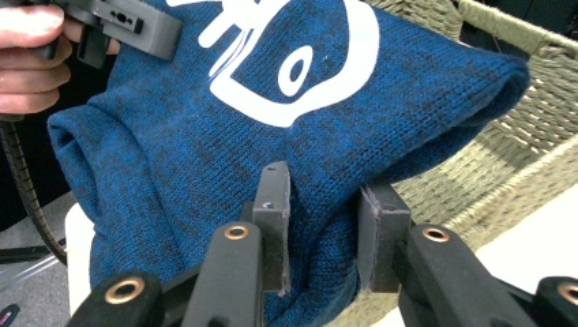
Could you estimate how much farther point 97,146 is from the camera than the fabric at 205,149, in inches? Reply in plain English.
Approximately 1.9 inches.
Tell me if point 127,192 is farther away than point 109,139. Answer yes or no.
No
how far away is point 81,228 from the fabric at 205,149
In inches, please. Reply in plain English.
Somewhere around 14.0 inches.
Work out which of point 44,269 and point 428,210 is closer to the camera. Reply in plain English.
Point 428,210 is closer to the camera.
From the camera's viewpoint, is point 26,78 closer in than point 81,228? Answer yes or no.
Yes
